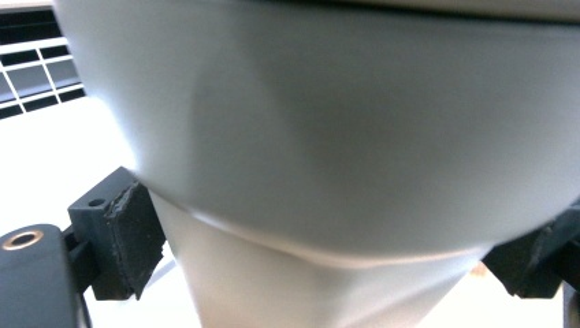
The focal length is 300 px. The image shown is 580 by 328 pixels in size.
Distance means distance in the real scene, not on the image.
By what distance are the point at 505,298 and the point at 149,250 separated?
42.5cm

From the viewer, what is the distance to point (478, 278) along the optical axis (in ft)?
1.22

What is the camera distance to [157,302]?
305mm

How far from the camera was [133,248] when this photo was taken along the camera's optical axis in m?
0.07

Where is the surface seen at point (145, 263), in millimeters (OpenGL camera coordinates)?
(-39, -27, -80)

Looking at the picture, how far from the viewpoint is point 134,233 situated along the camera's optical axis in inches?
2.94

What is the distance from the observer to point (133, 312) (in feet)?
0.97

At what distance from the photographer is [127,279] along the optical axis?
74 millimetres

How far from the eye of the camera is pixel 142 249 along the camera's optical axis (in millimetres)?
78

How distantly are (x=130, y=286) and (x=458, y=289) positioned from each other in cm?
39.5

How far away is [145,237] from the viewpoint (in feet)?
0.26

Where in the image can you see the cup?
[328, 137]

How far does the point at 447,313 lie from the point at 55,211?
518mm

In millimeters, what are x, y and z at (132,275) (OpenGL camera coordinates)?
(-40, -29, -75)
